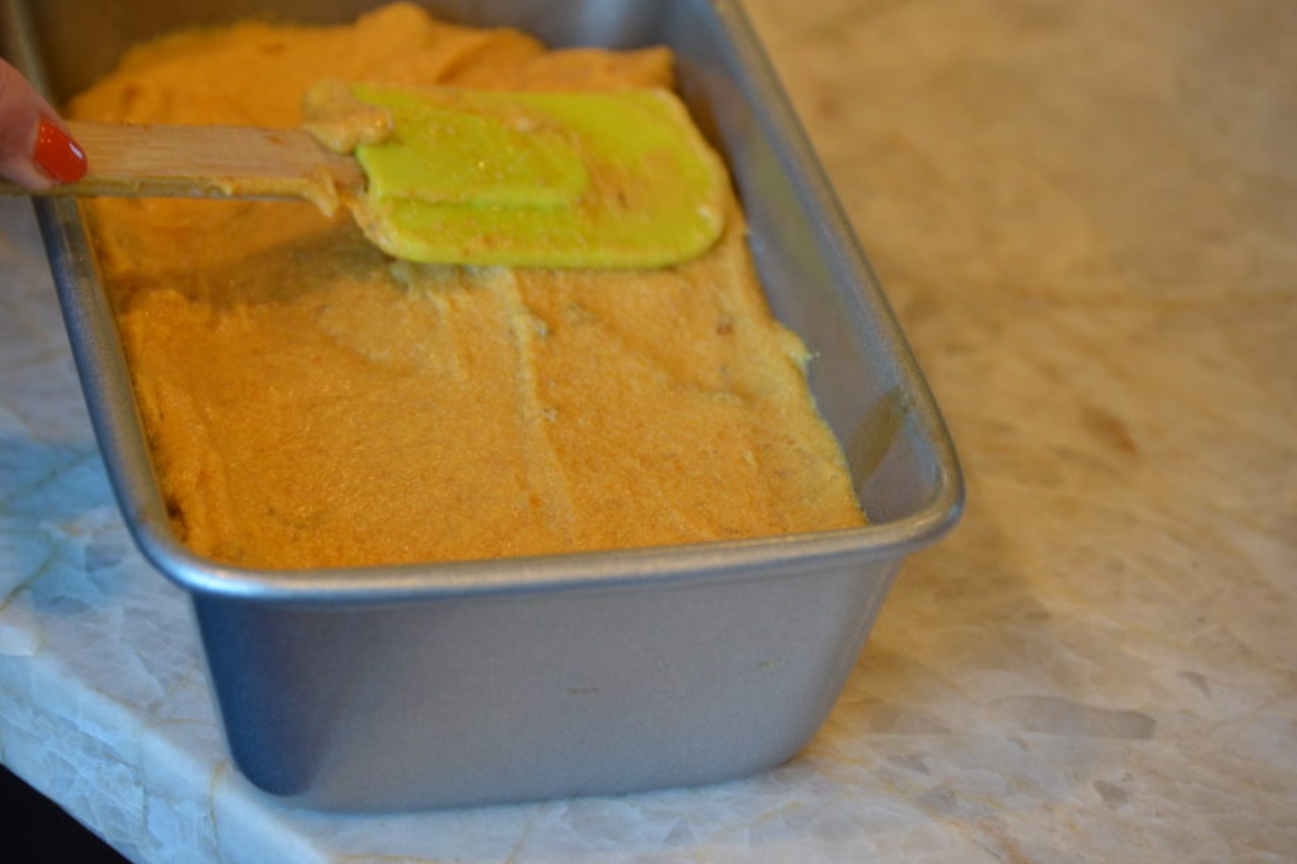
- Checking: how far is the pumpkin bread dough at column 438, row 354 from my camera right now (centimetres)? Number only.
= 38.5
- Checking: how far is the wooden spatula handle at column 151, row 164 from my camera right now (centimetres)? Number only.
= 36.9
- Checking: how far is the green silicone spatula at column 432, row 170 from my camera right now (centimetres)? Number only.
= 39.9
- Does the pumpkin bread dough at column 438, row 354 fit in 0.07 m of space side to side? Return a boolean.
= False
